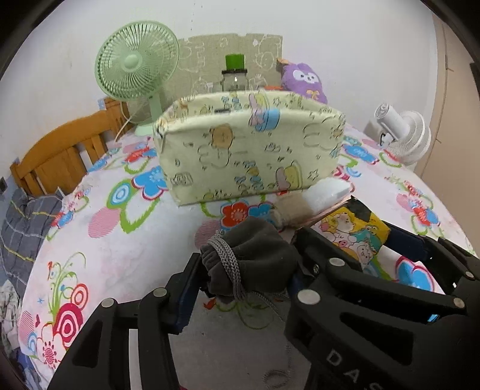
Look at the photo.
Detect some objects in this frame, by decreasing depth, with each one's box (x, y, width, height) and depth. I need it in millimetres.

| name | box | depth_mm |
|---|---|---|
| purple owl plush toy | [282, 63, 46, 41] | 442 |
| yellow cartoon package | [154, 91, 191, 114] | 157 |

